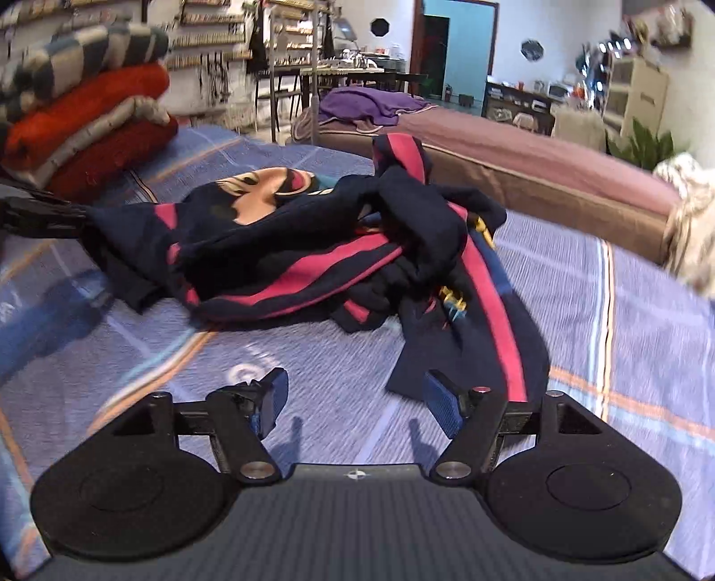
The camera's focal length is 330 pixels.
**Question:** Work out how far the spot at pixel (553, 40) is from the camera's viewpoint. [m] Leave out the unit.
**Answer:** 2.92

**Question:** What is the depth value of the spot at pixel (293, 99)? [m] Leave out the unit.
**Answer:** 3.59

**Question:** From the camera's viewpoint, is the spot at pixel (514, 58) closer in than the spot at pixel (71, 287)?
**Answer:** no

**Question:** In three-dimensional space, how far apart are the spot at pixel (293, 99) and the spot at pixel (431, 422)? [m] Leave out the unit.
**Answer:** 4.29

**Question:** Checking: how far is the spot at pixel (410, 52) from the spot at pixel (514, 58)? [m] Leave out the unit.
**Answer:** 1.49

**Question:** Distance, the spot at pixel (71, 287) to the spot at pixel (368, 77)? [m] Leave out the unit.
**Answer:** 3.51

